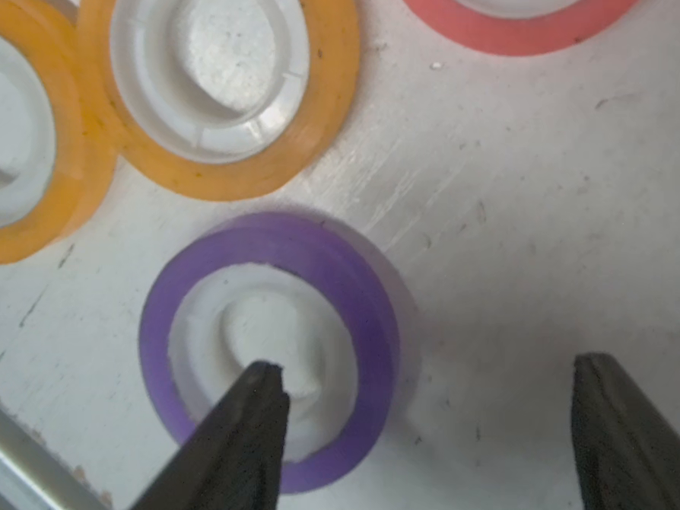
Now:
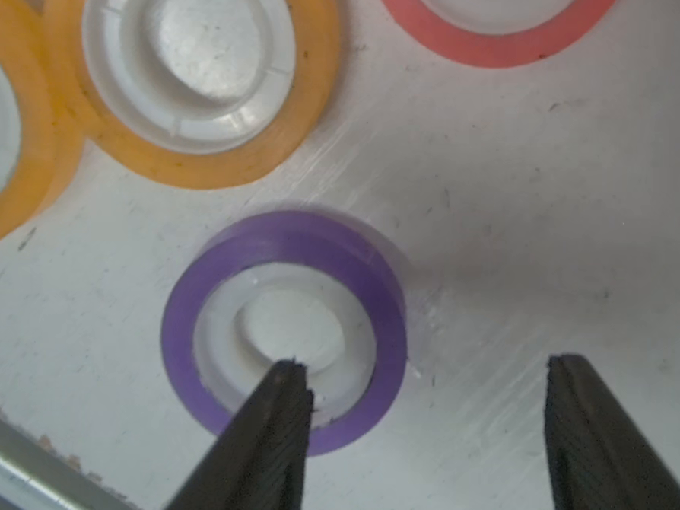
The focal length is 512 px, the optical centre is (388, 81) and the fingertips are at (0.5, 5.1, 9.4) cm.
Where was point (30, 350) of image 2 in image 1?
[67, 372]
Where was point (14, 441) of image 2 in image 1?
[52, 470]
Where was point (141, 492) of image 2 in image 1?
out of view
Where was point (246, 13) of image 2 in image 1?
[263, 16]
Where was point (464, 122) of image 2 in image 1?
[497, 124]
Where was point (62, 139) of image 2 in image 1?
[93, 151]
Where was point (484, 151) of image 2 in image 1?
[523, 157]
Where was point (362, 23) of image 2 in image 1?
[381, 21]
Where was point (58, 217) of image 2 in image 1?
[94, 233]
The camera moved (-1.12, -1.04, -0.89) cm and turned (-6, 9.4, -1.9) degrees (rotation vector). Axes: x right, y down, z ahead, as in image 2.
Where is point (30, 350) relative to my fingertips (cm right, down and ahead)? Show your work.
Same point in image 1: (67, 372)
Lens distortion: small
With the camera's turn undone = (67, 372) rotated by (6, -9.4, 1.9) degrees = (-52, 323)
Disparity in x = -52 - 30 = -82 px
Pixels from centre = -52 - 388 = -440 px
Depth = (focal length * move right - pixels from centre * move ahead) / disparity = (512 * (-1.12) - (-440) * (-0.89)) / (-82) = (-573.44 - 391.6) / (-82) = -965.04 / (-82) = 11.8 cm
Right of the camera: about -8.3 cm
Down from the camera: about 5.8 cm
Offset = (right, down, depth) - fingertips = (-8.3, 5.8, 11.8) - (0.5, 5.1, 9.4) = (-8.8, 0.7, 2.4) cm
Is that point where the fingertips would close? no
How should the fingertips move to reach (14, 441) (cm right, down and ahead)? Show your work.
Same point in image 1: (52, 470)
Lens distortion: small
With the camera's turn undone = (52, 470) rotated by (6, -9.4, 1.9) degrees = (-65, 422)
Disparity in x = -65 - 14 = -79 px
Pixels from centre = -65 - 388 = -453 px
Depth = (focal length * move right - pixels from centre * move ahead) / disparity = (512 * (-1.12) - (-453) * (-0.89)) / (-79) = (-573.44 - 403.17) / (-79) = -976.61 / (-79) = 12.4 cm
Right of the camera: about -9.2 cm
Down from the camera: about 8.2 cm
Offset = (right, down, depth) - fingertips = (-9.2, 8.2, 12.4) - (0.5, 5.1, 9.4) = (-9.7, 3.1, 3.0) cm
Is that point where the fingertips would close? no
